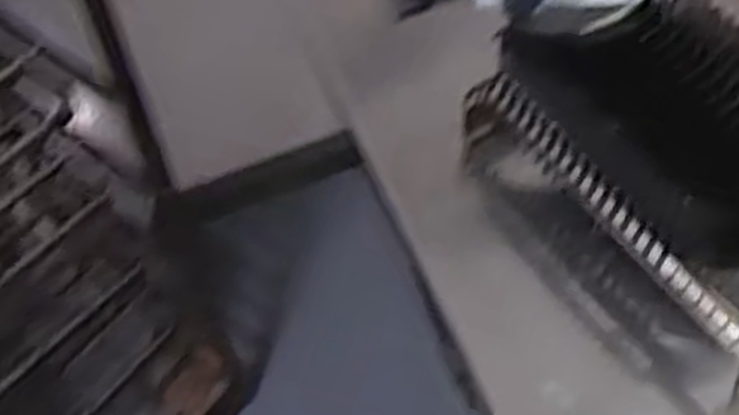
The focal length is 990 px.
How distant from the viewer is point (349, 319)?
1440mm

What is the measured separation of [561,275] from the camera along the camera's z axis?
0.762 m

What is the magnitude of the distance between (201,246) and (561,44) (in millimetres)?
986

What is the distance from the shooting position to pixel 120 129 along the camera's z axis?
1174 mm

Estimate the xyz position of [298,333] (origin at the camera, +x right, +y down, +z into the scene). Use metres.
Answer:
(-0.109, 0.194, 1.551)

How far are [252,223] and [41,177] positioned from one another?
0.570 meters

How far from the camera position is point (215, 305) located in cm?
157.9

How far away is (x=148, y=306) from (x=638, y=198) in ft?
3.089

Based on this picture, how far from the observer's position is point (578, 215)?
74.8 cm

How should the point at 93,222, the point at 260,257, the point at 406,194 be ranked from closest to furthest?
the point at 93,222 → the point at 406,194 → the point at 260,257

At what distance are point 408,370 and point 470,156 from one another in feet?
1.984

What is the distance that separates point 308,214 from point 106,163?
59.2cm

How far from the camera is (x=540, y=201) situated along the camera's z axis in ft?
2.519

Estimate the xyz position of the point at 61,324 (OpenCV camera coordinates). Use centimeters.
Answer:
(-37.2, 14.1, 124.2)

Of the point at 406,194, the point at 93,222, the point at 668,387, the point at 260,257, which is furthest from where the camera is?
the point at 260,257

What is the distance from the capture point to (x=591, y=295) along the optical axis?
747 mm

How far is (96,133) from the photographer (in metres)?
1.126

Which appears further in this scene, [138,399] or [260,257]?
[260,257]

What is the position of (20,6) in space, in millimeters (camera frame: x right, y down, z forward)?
(-400, -232, 1172)

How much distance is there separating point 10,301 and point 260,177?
0.570m

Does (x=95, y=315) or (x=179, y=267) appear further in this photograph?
(x=179, y=267)

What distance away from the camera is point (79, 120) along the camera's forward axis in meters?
1.089
